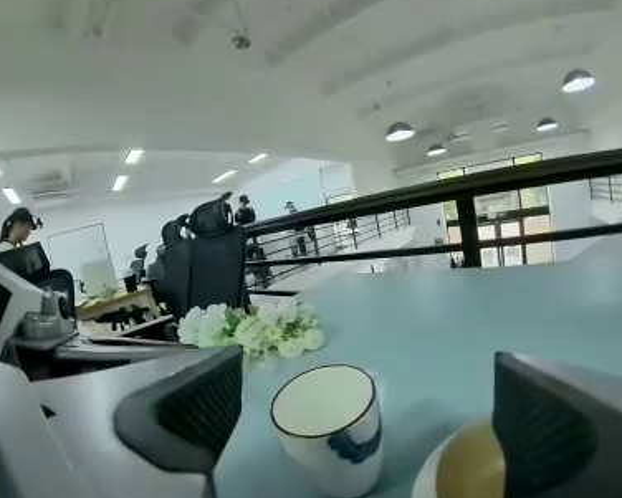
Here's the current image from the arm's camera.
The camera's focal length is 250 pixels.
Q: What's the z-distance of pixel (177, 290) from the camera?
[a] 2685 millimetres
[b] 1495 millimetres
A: [b] 1495 millimetres
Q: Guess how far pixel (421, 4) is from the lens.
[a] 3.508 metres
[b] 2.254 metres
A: [b] 2.254 metres
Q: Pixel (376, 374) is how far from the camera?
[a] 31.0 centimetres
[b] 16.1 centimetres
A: [a] 31.0 centimetres
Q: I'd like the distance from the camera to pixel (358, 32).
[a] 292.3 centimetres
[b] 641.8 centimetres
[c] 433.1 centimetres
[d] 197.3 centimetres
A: [a] 292.3 centimetres
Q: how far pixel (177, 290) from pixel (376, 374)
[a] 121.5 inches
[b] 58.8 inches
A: [b] 58.8 inches
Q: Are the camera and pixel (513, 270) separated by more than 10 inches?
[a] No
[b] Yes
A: [b] Yes
